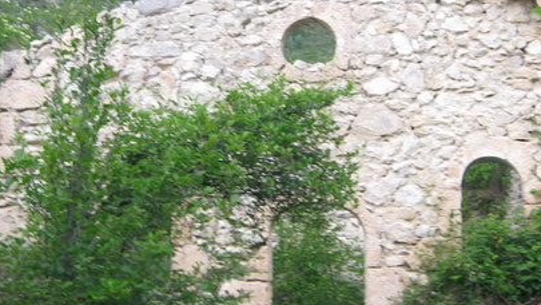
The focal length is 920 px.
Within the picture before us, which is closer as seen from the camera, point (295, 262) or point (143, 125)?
point (143, 125)

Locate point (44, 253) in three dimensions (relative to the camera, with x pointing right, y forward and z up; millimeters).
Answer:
(-1218, 5018, -545)

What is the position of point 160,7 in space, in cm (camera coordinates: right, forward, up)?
(-105, 895, 140)

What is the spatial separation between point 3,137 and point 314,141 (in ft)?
10.5

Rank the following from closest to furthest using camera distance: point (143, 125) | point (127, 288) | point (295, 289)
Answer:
point (127, 288)
point (143, 125)
point (295, 289)

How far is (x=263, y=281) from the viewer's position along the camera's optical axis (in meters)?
8.20

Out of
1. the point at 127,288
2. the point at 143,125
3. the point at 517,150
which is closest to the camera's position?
the point at 127,288

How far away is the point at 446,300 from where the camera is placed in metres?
7.94

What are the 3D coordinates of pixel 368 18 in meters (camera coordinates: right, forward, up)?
(0.94, 8.86, 1.29)

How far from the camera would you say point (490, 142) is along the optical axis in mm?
8478

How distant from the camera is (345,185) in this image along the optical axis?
277 inches

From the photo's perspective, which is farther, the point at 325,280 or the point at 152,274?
the point at 325,280

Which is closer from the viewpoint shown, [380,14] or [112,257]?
[112,257]

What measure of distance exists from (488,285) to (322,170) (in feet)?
6.51

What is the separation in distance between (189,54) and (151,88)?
63cm

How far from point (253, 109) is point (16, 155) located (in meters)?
2.99

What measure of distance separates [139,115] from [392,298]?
10.3 ft

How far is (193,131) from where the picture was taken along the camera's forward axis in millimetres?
6561

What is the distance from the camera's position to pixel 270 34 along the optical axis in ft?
28.9

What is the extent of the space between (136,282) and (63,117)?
3.96ft

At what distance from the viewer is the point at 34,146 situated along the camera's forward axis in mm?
8790

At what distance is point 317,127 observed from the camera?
7.23m

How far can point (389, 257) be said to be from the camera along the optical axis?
830 centimetres
